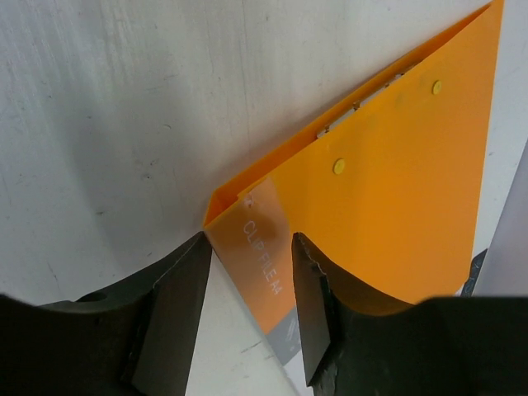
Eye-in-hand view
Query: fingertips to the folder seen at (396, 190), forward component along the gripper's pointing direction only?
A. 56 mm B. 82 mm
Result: A
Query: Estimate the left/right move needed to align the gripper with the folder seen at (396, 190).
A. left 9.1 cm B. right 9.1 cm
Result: B
